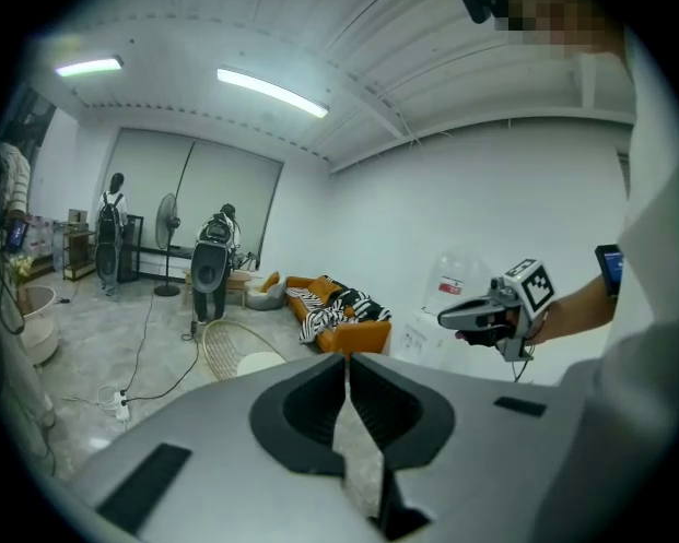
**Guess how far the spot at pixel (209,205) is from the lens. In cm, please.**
250.2 cm.

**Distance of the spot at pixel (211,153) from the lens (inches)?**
87.9 in.

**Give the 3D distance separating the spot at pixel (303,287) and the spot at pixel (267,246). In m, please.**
1.133 m.

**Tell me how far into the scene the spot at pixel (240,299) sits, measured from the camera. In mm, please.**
2513 mm.

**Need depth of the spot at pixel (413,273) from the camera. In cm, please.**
158.9 cm.

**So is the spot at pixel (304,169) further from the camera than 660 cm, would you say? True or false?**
False.

